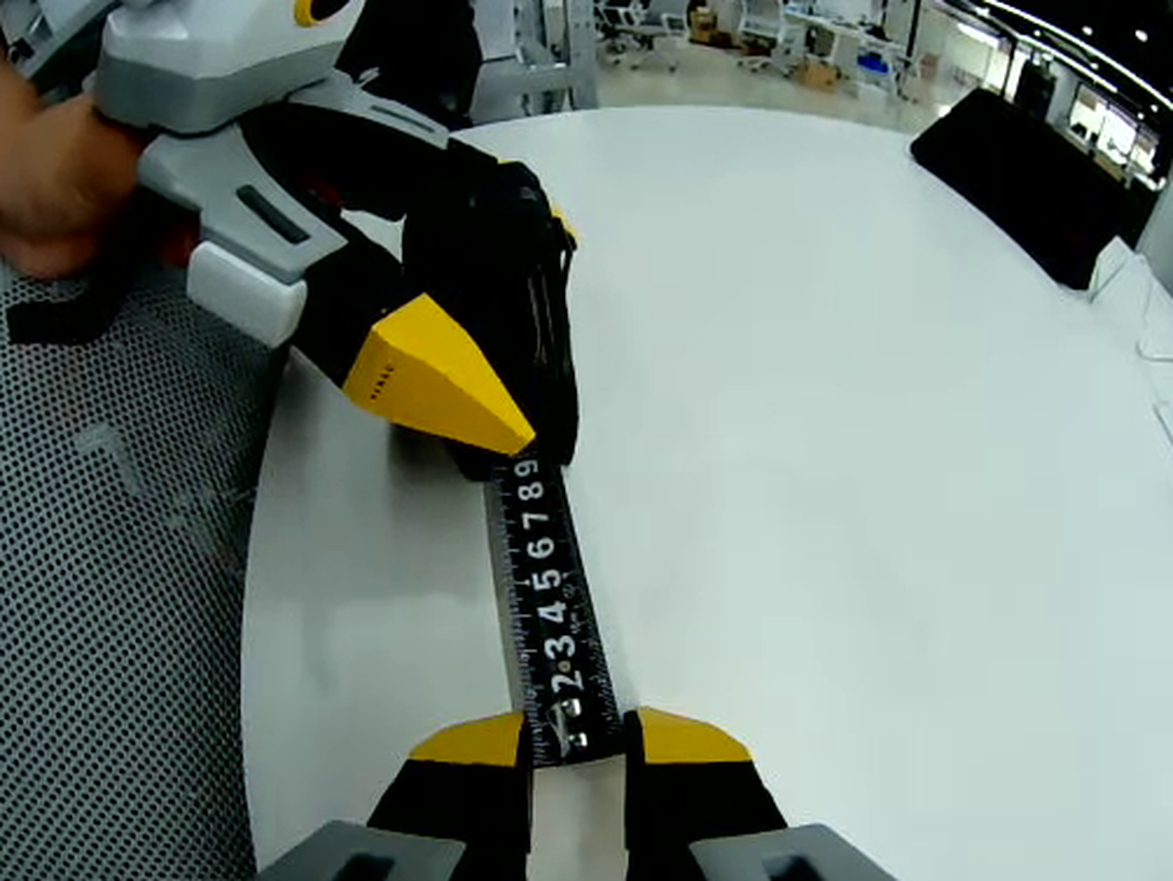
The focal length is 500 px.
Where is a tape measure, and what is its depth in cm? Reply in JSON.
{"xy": [571, 709], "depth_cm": 10.7}
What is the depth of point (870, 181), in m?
0.288
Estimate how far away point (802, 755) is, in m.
0.115
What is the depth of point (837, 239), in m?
0.238
